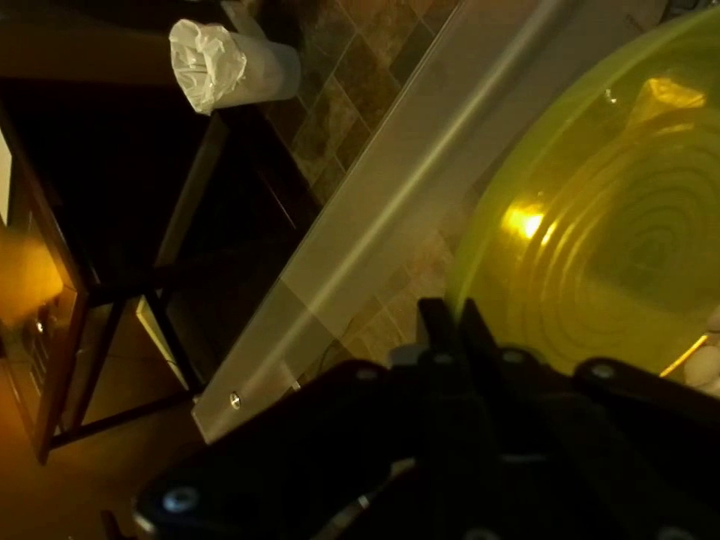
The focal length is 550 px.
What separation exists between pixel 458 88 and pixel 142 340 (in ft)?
7.784

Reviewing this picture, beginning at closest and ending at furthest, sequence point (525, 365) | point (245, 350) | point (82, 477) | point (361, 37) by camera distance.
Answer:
point (525, 365), point (245, 350), point (361, 37), point (82, 477)

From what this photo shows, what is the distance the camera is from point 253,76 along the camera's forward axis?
5.176 feet

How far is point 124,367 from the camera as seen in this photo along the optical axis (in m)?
2.336

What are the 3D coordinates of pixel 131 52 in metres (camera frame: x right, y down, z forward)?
(-0.642, -0.611, 1.539)

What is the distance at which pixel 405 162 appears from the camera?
0.479 m

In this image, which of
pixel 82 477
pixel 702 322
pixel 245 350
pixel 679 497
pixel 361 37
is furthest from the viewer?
pixel 82 477

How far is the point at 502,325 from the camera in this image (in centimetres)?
19.7

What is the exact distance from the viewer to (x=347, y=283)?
572 millimetres

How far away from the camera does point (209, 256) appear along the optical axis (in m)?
1.470

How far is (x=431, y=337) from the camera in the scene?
0.144 metres

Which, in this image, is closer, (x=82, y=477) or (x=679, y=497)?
(x=679, y=497)

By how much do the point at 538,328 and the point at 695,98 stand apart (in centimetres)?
9.0

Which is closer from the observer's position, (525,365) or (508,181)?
(525,365)

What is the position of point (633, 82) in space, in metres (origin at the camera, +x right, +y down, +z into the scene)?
(0.080, -0.055, 0.164)

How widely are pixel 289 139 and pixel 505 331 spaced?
170.6 cm

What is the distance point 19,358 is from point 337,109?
1354 mm

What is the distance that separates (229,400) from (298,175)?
3.790 feet

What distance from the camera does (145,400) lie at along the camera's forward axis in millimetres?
2288

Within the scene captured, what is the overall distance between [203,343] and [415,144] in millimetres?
2257

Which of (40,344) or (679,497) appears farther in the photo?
(40,344)

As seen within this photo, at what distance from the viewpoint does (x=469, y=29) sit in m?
0.407

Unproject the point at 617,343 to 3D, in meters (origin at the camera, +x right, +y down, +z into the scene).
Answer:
(0.103, 0.030, 0.222)
